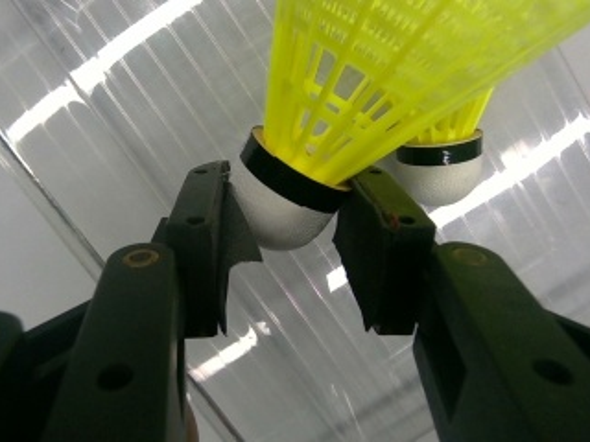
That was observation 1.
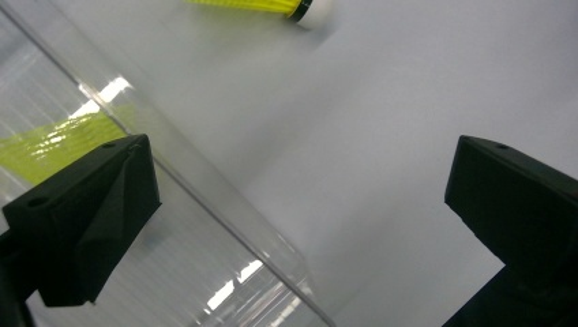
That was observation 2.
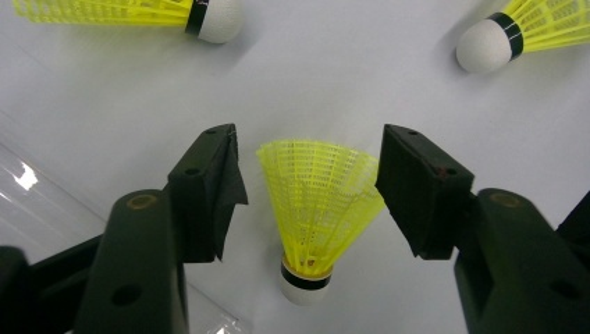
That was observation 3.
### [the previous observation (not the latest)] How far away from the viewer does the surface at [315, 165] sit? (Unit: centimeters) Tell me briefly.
The surface at [315, 165] sits about 19.7 centimeters away.

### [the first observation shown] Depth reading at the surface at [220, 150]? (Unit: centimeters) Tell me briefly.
Roughly 14.5 centimeters.

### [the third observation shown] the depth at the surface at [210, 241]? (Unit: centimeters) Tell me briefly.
7.8 centimeters.

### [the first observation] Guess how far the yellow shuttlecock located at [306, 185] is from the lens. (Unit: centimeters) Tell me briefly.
That's 9.5 centimeters.

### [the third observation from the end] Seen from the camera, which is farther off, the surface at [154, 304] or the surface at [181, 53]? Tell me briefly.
The surface at [181, 53], I'd say.

